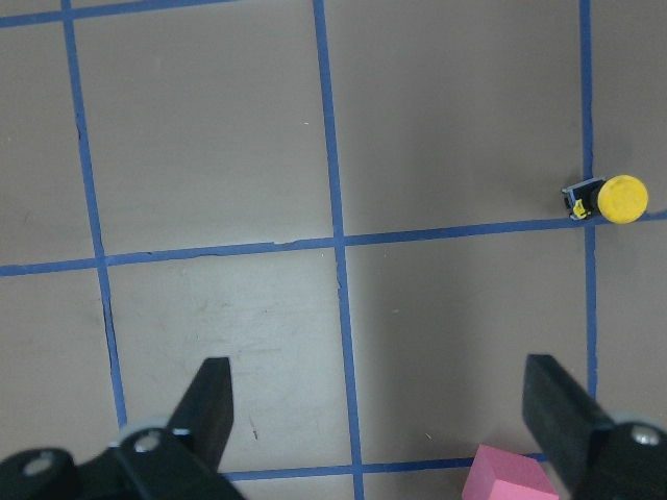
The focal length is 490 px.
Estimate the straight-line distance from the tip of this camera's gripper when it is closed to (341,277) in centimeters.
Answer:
31.6

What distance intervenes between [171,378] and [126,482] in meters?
0.434

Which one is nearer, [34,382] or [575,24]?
[575,24]

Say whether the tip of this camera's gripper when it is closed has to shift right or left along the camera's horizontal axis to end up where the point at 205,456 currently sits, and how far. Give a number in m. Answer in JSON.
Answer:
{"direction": "left", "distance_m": 0.044}

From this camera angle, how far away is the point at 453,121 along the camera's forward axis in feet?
1.490

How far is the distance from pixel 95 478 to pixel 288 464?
44.0 cm

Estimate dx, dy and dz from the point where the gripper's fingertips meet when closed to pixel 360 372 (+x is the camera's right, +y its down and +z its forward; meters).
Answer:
(0.007, 0.085, 0.327)

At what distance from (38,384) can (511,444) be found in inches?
19.13

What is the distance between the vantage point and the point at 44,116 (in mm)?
465

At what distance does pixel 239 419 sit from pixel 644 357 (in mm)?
407

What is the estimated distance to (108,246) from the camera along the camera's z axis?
0.478 metres

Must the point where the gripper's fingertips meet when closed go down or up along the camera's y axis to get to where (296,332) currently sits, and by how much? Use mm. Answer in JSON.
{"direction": "down", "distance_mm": 45}

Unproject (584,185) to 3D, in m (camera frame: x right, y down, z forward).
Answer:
(0.216, -0.056, 0.433)

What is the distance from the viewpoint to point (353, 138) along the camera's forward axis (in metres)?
0.459

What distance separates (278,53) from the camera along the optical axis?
1.481ft

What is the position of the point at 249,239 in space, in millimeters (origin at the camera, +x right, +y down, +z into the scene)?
(-90, -9, 474)

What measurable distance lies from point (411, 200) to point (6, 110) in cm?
39.7

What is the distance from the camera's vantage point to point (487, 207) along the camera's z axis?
463 mm

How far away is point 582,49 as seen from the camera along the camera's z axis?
443mm

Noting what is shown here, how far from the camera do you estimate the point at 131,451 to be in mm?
96

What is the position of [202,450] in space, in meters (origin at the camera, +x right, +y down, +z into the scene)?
(-0.033, 0.048, 0.115)

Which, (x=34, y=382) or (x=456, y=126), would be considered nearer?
(x=456, y=126)

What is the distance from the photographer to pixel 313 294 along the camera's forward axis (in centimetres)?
47.8

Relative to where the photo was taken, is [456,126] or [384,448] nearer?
[456,126]

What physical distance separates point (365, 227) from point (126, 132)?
0.245m
